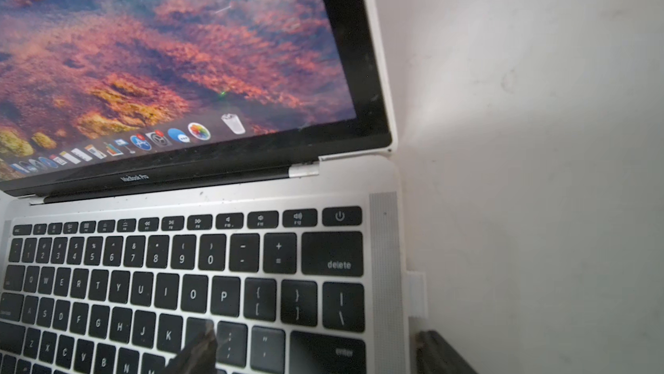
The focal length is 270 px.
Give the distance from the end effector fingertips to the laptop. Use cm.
10.1 cm
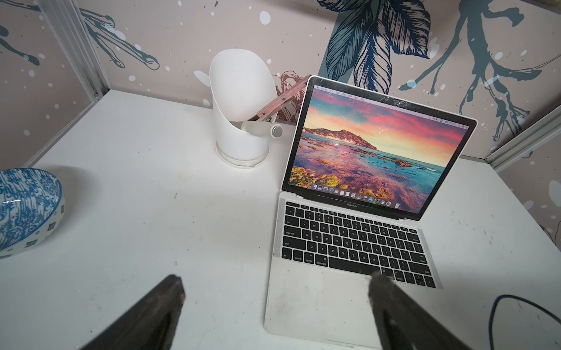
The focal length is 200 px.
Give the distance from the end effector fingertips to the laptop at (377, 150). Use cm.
32.7 cm
